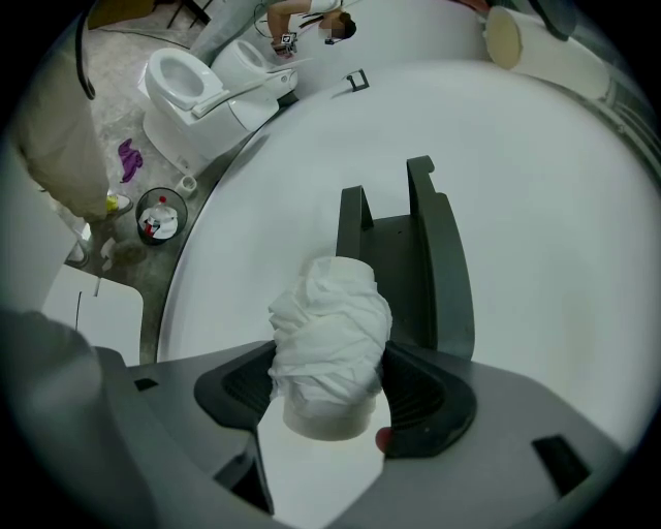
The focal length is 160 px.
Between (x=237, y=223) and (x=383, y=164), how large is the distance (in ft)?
1.098

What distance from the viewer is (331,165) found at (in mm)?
276

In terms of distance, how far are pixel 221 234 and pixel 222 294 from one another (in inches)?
6.34

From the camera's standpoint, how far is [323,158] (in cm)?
29.2

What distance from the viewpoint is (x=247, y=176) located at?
392mm

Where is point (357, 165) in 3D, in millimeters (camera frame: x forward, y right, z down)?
(254, 50, -178)

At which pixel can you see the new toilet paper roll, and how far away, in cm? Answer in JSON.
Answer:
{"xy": [333, 336], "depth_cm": 7.1}

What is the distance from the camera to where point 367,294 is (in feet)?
0.275

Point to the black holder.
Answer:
[418,259]

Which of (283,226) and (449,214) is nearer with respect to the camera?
(449,214)

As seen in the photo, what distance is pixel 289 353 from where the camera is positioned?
72 millimetres

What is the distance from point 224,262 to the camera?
0.309 metres

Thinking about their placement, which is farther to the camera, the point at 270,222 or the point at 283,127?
the point at 283,127

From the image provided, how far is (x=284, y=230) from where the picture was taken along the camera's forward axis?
263 mm

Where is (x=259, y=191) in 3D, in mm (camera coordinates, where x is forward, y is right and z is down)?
(331, -166, -170)

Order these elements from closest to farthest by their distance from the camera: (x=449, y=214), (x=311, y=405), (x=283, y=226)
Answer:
(x=311, y=405) → (x=449, y=214) → (x=283, y=226)

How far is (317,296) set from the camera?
7.8cm

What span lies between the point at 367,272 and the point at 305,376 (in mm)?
67

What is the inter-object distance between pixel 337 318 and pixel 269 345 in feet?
0.143
